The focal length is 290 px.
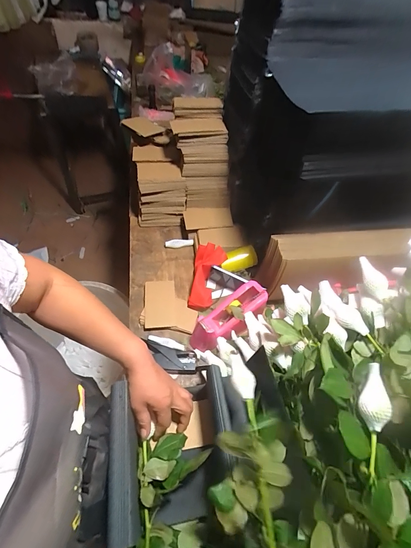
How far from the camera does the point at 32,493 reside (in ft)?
0.705

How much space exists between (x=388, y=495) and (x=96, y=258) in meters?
2.003

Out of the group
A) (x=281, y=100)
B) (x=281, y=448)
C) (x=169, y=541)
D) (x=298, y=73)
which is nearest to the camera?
(x=281, y=448)

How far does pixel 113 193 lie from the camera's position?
2.062m

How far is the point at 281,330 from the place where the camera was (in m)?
0.479

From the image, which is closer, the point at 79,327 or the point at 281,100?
the point at 79,327

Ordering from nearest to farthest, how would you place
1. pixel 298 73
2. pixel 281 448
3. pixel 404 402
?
pixel 404 402 → pixel 281 448 → pixel 298 73

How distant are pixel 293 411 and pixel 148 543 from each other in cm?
29.4

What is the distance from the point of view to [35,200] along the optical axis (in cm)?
222.4

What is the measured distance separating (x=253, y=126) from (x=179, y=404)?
649mm

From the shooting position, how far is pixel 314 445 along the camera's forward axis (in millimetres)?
425

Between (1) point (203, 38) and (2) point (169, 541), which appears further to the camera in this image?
(1) point (203, 38)

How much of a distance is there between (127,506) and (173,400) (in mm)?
162

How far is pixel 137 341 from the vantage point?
0.503m

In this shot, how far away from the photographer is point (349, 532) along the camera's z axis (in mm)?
335

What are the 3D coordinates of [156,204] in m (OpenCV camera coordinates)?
(-0.153, -0.217, 0.890)

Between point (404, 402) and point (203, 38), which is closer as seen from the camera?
point (404, 402)

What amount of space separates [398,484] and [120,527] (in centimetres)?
35.2

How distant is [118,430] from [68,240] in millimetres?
1958

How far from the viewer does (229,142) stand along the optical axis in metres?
0.835

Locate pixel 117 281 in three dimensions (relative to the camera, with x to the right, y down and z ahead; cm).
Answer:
(-60.5, 5.0, 196.9)

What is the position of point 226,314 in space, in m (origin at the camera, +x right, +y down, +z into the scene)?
(0.053, 0.099, 0.703)

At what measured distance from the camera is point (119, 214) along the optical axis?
6.549 feet
